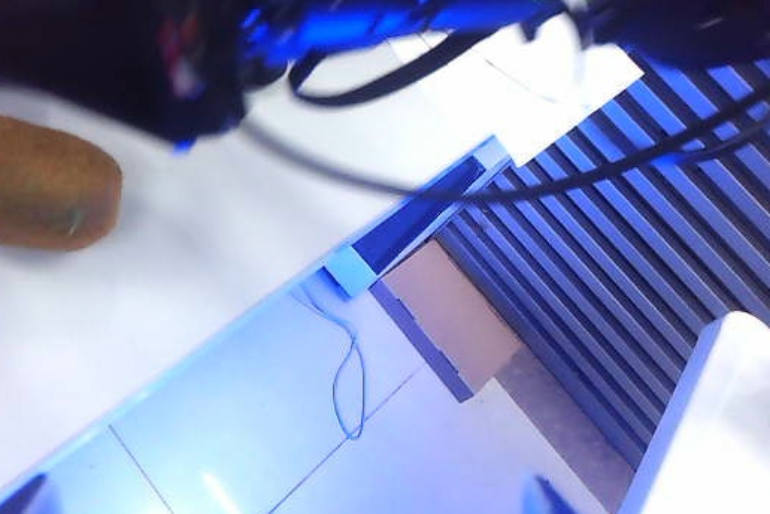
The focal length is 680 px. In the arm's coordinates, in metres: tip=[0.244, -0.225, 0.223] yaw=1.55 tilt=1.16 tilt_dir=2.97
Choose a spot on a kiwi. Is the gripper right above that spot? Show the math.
Kiwi: at (27, 183)
Where the gripper would land: below the picture
Error right in the picture ~ -0.073 m
Error up in the picture ~ 0.134 m
Picture right, in the arm's axes = (cos(yaw), sin(yaw)) = (cos(1.55), sin(1.55)) = (0.021, 1.000)
Picture up, in the arm's axes = (-sin(yaw), cos(yaw)) = (-1.000, 0.021)
Move = error right * picture right + error up * picture up = -0.073 * (0.021, 1.000) + 0.134 * (-1.000, 0.021) = (-0.136, -0.070) m
New position = tip + move = (0.244, -0.225) + (-0.136, -0.070) = (0.108, -0.295) m
Length of the move = sqrt((-0.136)**2 + (-0.070)**2) = 0.153 m
Lined up (within 0.02 m)? 0.153 >= 0.02, so no
